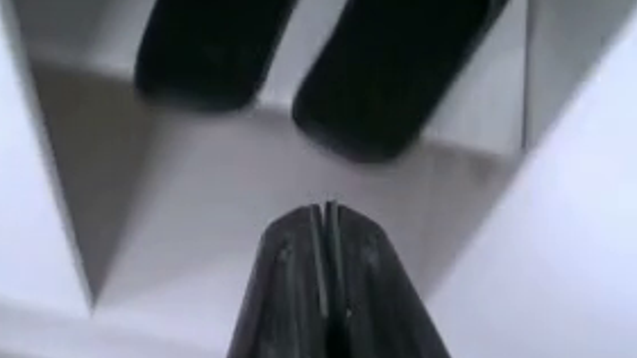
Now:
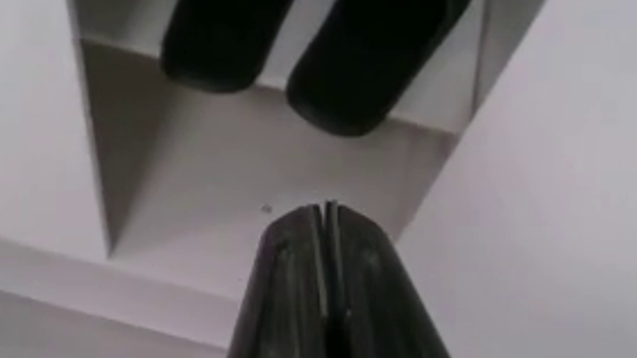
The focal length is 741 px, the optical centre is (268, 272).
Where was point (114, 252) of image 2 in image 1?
[96, 305]
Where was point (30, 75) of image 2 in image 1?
out of view
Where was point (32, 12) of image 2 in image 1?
out of view
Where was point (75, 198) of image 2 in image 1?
[43, 247]
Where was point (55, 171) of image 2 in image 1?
[16, 217]
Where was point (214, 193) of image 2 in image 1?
[207, 233]
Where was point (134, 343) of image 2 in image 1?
out of view
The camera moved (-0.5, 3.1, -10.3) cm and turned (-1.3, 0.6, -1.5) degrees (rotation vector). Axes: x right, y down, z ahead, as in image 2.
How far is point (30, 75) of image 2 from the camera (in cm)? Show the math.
Match in image 1: out of view, so can't triangulate
Estimated depth ≈ 54.5 cm
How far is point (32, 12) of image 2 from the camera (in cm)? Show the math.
Match in image 1: out of view, so can't triangulate
Estimated depth ≈ 48.7 cm
